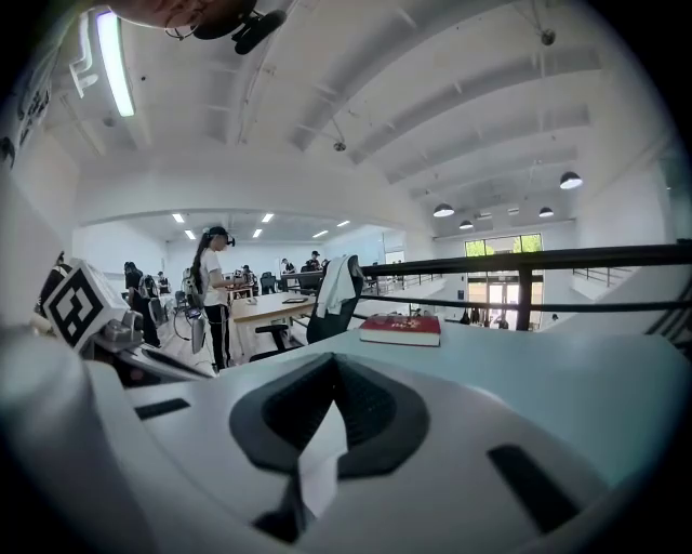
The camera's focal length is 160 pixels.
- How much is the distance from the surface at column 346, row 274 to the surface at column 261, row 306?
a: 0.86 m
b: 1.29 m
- a
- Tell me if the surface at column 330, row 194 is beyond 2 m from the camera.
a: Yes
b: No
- a
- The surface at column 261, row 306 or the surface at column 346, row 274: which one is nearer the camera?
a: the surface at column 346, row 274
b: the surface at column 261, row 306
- a
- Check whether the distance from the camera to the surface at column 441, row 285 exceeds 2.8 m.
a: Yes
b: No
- a
